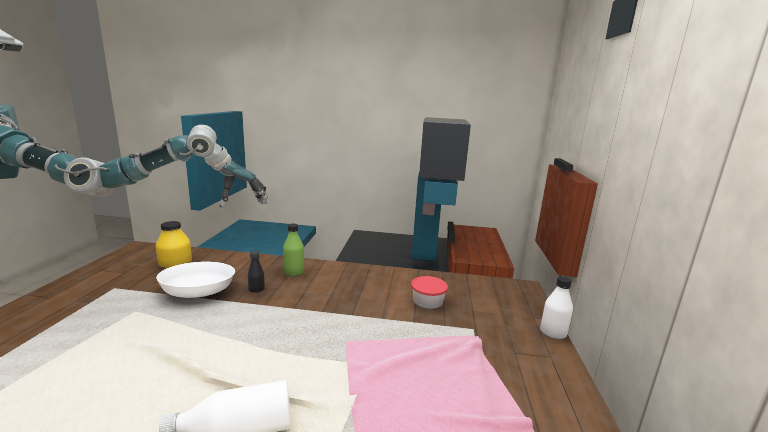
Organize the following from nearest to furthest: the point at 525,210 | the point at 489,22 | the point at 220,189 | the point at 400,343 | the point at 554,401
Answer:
the point at 554,401
the point at 400,343
the point at 220,189
the point at 489,22
the point at 525,210

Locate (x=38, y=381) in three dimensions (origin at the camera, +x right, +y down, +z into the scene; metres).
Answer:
(-0.734, 0.352, 0.825)

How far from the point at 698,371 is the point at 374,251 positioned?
1.482m

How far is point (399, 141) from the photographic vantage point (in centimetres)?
247.4

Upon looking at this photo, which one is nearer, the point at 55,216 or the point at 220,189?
the point at 220,189

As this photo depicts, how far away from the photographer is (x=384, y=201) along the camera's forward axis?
260.6 cm

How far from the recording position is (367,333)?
1047 mm

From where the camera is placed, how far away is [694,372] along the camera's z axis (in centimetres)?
94.7

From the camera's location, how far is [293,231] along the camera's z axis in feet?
4.349

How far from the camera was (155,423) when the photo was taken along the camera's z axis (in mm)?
739

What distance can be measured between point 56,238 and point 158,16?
1.864m

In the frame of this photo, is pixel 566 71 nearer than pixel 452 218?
Yes

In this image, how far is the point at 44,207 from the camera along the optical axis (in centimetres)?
284.7

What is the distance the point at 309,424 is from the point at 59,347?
664mm

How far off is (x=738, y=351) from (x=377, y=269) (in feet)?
3.277

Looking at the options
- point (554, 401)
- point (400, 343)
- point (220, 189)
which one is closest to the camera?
point (554, 401)

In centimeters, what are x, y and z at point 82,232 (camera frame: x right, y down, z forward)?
(-247.0, 13.5, 318.2)

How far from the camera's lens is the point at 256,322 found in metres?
1.070

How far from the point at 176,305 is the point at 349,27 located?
1860 millimetres

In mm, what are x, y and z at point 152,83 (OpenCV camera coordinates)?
(-1527, -874, 2563)

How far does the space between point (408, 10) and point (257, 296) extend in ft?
6.058

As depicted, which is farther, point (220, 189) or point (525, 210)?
point (525, 210)

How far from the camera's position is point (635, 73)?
1351 millimetres
